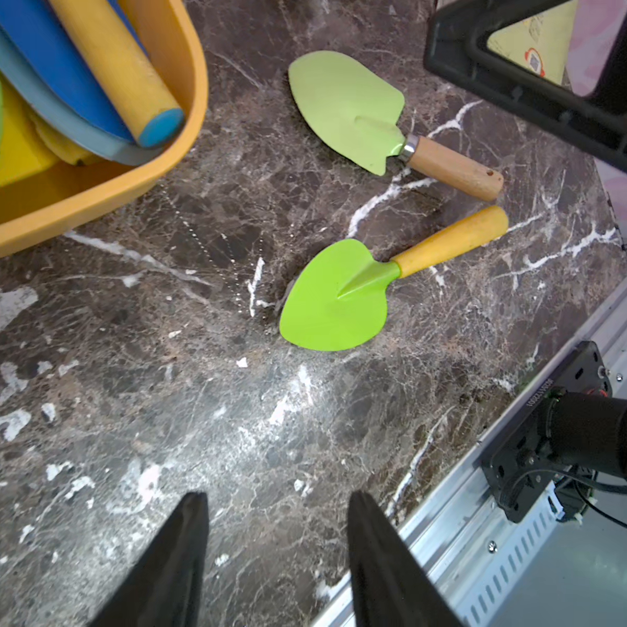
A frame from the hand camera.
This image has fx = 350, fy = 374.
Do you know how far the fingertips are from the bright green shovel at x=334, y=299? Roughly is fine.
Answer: approx. 0.17 meters
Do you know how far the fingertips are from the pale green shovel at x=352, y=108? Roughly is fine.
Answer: approx. 0.26 meters
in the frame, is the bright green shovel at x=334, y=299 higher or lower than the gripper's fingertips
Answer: higher
